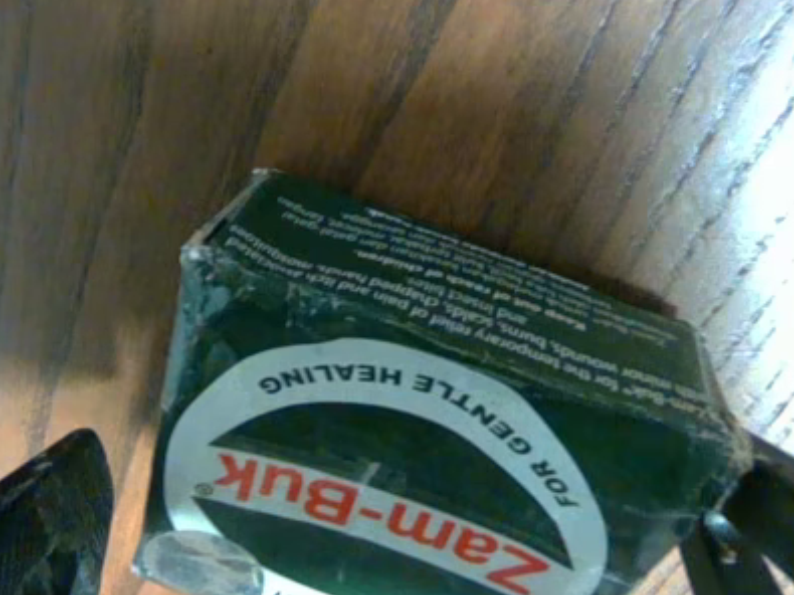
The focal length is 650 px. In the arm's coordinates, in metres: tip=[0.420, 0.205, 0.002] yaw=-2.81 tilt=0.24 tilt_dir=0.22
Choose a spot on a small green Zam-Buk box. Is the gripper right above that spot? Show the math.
Small green Zam-Buk box: pixel (451, 433)
Where the gripper would land: (366, 475)
Offset right in the image ≈ 0.013 m
Offset up in the image ≈ 0.019 m
Image right, in the arm's axes = (cos(yaw), sin(yaw)) = (cos(-2.81), sin(-2.81)) = (-0.946, -0.326)
Image up, in the arm's axes = (-sin(yaw), cos(yaw)) = (0.326, -0.946)
Move = offset right × image right + offset up × image up = 0.013 × (-0.946, -0.326) + 0.019 × (0.326, -0.946) = (-0.006, -0.022) m
Target = tip + move = (0.420, 0.205) + (-0.006, -0.022) = (0.414, 0.183) m
Distance to move = √((-0.006)² + (-0.022)²) = 0.023 m
Lined up (within 0.02 m)? 0.023 ≥ 0.02, so no
